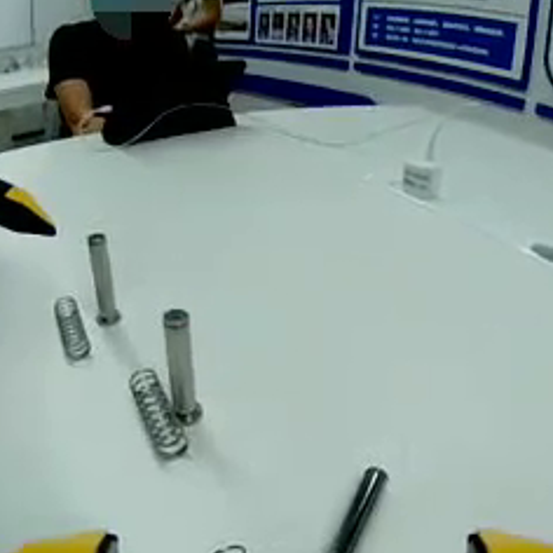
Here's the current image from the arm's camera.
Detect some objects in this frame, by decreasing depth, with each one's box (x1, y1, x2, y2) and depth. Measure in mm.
- white power adapter: [403, 159, 443, 202], 514 mm
- metal spring: [54, 295, 91, 361], 288 mm
- metal pin: [87, 232, 122, 326], 285 mm
- metal pin: [164, 309, 202, 424], 228 mm
- metal spring: [129, 368, 187, 457], 217 mm

